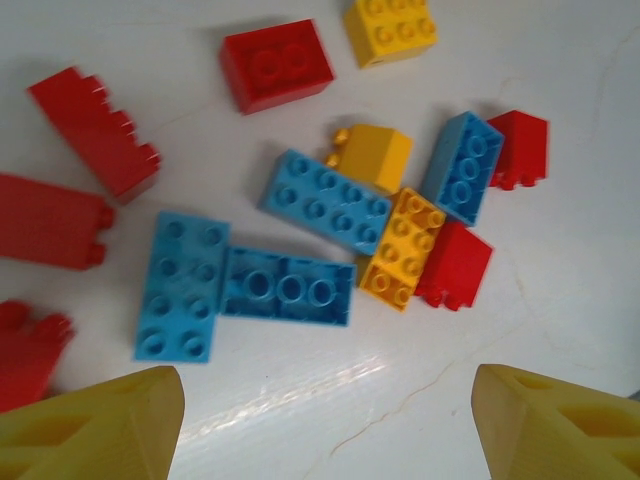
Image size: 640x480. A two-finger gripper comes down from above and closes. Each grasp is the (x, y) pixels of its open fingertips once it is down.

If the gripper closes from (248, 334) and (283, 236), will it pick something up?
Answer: Yes

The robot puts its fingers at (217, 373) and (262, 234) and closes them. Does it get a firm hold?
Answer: Yes

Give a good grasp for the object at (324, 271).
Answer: [[241, 337], [258, 228]]

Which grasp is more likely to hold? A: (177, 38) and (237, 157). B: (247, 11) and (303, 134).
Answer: B

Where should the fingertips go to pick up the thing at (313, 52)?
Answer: [[251, 23], [292, 124]]

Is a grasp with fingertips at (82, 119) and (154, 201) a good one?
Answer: No

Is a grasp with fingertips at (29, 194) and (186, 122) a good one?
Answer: Yes

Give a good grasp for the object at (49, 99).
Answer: [[56, 177], [151, 118]]

